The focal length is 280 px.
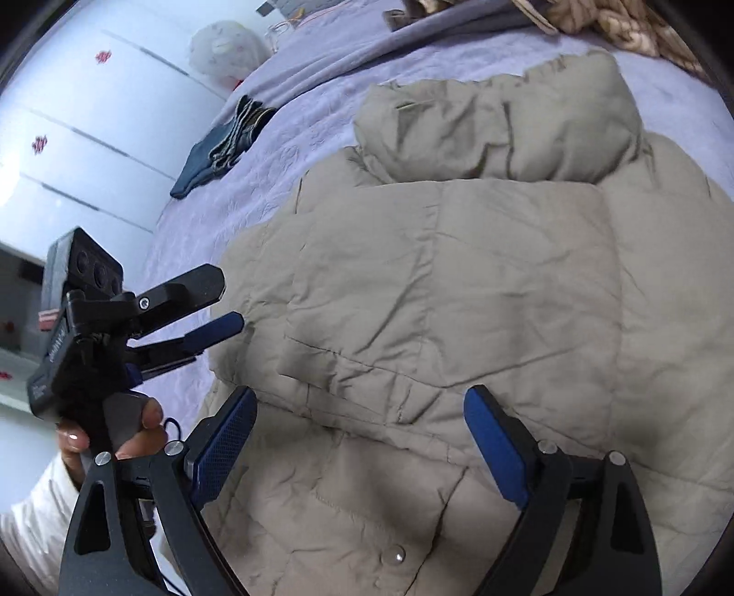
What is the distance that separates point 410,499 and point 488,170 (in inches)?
7.62

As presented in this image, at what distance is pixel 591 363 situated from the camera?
0.323 feet

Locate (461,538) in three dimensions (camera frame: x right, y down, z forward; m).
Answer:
(0.051, 0.112, 0.103)

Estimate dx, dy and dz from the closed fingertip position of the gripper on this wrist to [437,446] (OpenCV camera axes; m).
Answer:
(0.039, 0.031, 0.001)

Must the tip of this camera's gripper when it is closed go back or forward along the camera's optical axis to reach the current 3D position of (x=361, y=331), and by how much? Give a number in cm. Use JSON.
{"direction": "forward", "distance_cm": 3.8}

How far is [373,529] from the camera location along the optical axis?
0.131m

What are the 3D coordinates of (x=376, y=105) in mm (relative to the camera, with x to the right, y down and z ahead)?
(14, -172, 189)

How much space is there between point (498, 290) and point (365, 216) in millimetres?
100

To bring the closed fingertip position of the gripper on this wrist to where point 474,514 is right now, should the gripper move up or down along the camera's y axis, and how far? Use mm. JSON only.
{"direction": "down", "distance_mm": 61}

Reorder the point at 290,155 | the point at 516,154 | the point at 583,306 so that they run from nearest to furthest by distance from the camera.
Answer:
the point at 583,306 < the point at 516,154 < the point at 290,155

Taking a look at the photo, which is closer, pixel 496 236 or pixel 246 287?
pixel 496 236

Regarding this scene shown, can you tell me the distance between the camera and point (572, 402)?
0.100 meters

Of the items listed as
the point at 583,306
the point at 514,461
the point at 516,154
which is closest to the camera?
the point at 514,461

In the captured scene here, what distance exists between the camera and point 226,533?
0.191 metres

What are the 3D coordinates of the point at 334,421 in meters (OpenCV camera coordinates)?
(-0.015, 0.064, 0.164)

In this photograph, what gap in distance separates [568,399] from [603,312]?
0.044 meters

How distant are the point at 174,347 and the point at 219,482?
15.1cm

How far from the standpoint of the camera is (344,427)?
0.527 feet

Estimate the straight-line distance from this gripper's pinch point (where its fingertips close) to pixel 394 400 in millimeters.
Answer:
27

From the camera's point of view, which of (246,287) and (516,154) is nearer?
(516,154)

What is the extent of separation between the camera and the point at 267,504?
0.177 m

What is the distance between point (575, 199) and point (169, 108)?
82.97 inches

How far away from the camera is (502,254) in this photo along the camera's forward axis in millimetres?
132

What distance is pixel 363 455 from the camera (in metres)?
0.153

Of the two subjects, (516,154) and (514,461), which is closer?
(514,461)

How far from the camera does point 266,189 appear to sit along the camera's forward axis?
1.193ft

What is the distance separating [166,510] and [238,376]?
0.198 meters
